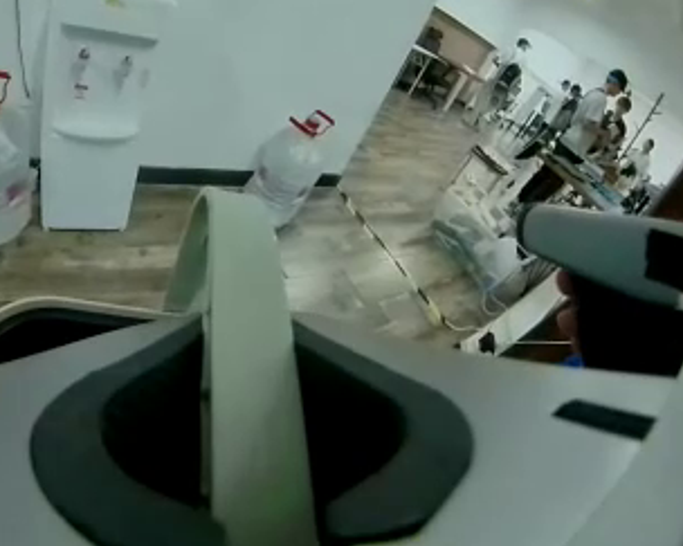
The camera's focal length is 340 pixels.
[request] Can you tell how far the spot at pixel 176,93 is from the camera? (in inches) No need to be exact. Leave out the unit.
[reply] 37
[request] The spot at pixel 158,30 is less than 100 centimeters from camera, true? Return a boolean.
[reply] true
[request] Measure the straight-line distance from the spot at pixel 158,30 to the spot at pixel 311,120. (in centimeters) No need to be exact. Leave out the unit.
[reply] 72
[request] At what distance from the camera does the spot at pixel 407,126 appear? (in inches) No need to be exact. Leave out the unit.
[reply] 131
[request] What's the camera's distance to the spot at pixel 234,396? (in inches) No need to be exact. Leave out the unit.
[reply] 3
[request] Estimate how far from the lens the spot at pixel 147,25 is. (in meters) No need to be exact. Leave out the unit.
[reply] 0.52
